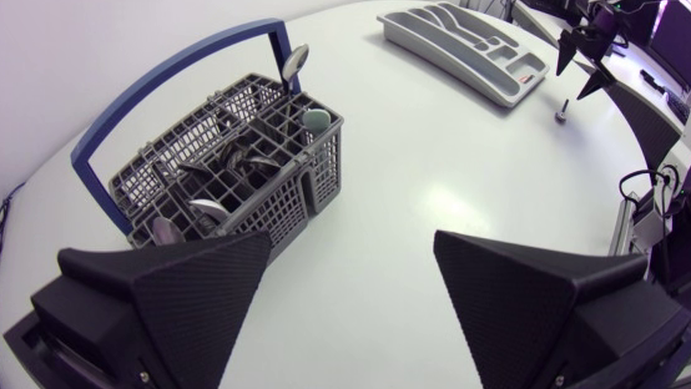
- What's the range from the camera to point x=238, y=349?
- 25.1 cm.
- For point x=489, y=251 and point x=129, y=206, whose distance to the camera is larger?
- Point x=129, y=206.
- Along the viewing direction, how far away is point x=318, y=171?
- 28.3 cm.
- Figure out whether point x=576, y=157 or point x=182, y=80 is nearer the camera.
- Point x=576, y=157.
